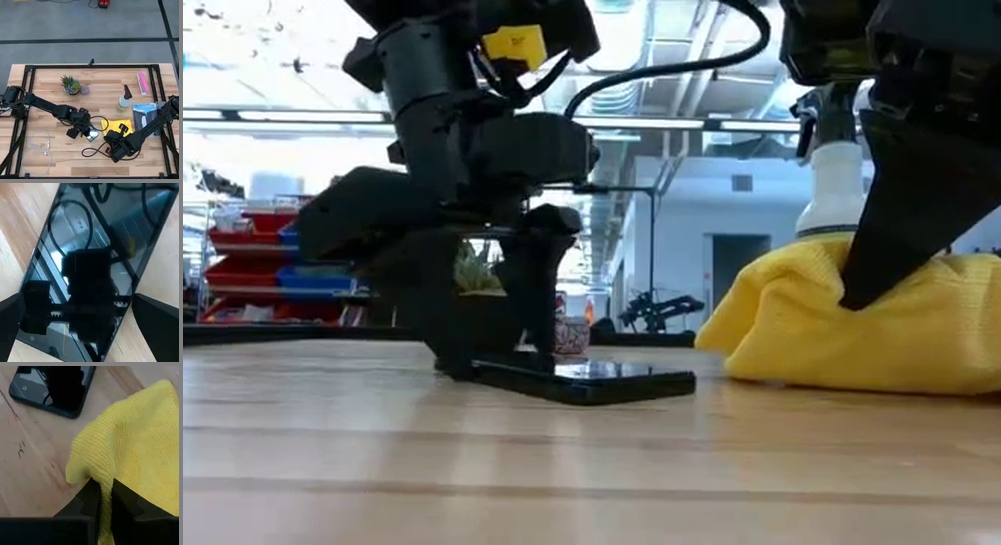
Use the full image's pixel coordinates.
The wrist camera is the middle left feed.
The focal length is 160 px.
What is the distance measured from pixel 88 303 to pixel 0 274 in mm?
72

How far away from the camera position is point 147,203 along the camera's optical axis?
0.11 m

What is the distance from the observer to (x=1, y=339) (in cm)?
7.1

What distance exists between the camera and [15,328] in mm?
87

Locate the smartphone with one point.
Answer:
(98,257)

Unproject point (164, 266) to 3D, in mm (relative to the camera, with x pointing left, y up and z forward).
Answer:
(-53, 4, 124)

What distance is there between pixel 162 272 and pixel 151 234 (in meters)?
0.03

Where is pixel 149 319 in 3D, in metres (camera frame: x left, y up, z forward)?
(-0.032, -0.025, 0.093)

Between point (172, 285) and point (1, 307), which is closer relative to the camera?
point (1, 307)

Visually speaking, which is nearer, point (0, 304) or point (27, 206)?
point (0, 304)

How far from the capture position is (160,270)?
0.405 feet

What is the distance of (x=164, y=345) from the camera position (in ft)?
0.27

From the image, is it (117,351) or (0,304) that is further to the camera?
(117,351)

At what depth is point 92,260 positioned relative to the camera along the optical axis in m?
0.11

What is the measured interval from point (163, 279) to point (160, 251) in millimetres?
20

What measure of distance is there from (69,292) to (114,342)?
0.05m

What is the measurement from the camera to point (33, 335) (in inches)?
4.35

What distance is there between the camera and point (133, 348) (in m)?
0.13
